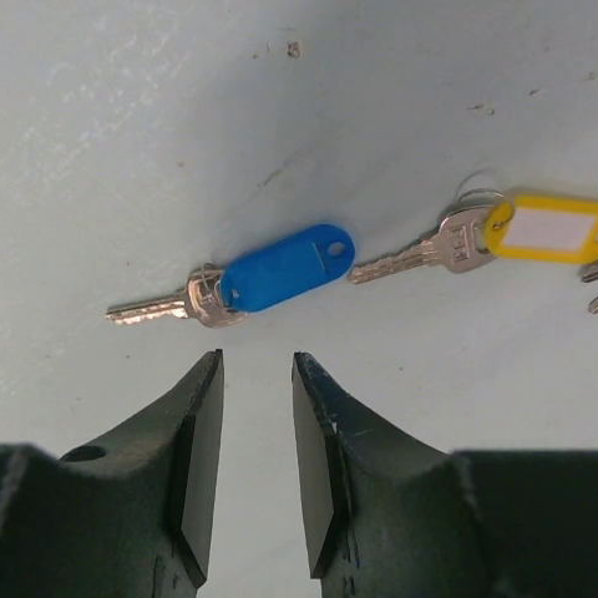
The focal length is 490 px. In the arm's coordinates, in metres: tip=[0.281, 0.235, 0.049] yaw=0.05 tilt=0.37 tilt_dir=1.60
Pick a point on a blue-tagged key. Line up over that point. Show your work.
Blue-tagged key: pixel (307, 261)
Spot straight below the gripper: (257, 309)
Offset right in the picture ~ 0.017 m
Offset up in the picture ~ 0.019 m
Picture right, in the arm's axes = (cos(yaw), sin(yaw)) = (cos(0.05), sin(0.05)) = (0.999, 0.050)
Picture up, in the arm's axes = (-sin(yaw), cos(yaw)) = (-0.050, 0.999)
Move = offset right * picture right + offset up * picture up = 0.017 * (0.999, 0.050) + 0.019 * (-0.050, 0.999) = (0.016, 0.020) m
Target = tip + move = (0.281, 0.235) + (0.016, 0.020) = (0.297, 0.255) m
Distance to move = sqrt(0.016**2 + 0.020**2) = 0.026 m
Lined up to begin with (within 0.02 m)? 0.026 >= 0.02, so no
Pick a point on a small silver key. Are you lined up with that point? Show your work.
Small silver key: pixel (450, 246)
Spot straight below the gripper: (257, 309)
Offset right in the picture ~ 0.066 m
Offset up in the picture ~ 0.023 m
Picture right, in the arm's axes = (cos(yaw), sin(yaw)) = (cos(0.05), sin(0.05)) = (0.999, 0.050)
Picture up, in the arm's axes = (-sin(yaw), cos(yaw)) = (-0.050, 0.999)
Move = offset right * picture right + offset up * picture up = 0.066 * (0.999, 0.050) + 0.023 * (-0.050, 0.999) = (0.065, 0.026) m
Target = tip + move = (0.281, 0.235) + (0.065, 0.026) = (0.346, 0.261) m
Distance to move = sqrt(0.065**2 + 0.026**2) = 0.070 m
Lined up (within 0.02 m)? 0.070 >= 0.02, so no
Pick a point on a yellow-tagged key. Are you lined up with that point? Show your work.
Yellow-tagged key: pixel (533, 227)
Spot straight below the gripper: (257, 309)
Offset right in the picture ~ 0.092 m
Offset up in the picture ~ 0.030 m
Picture right, in the arm's axes = (cos(yaw), sin(yaw)) = (cos(0.05), sin(0.05)) = (0.999, 0.050)
Picture up, in the arm's axes = (-sin(yaw), cos(yaw)) = (-0.050, 0.999)
Move = offset right * picture right + offset up * picture up = 0.092 * (0.999, 0.050) + 0.030 * (-0.050, 0.999) = (0.090, 0.035) m
Target = tip + move = (0.281, 0.235) + (0.090, 0.035) = (0.371, 0.270) m
Distance to move = sqrt(0.090**2 + 0.035**2) = 0.097 m
Lined up (within 0.02 m)? 0.097 >= 0.02, so no
